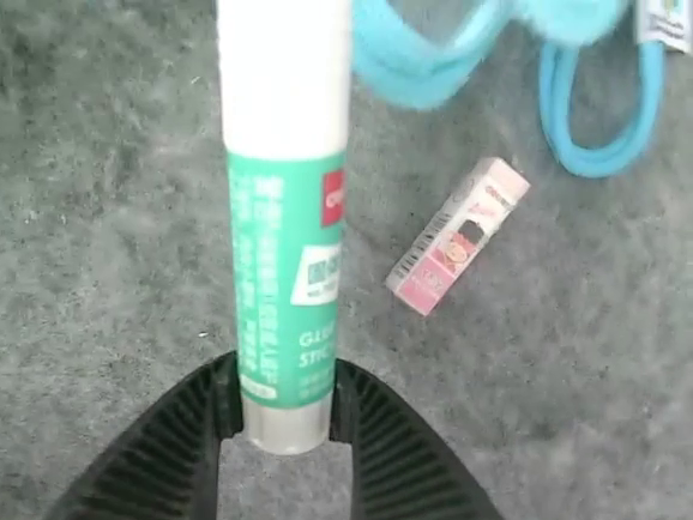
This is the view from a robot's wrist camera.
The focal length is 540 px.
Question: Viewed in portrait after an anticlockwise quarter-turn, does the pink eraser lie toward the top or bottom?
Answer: top

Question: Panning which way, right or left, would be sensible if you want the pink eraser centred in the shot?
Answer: right

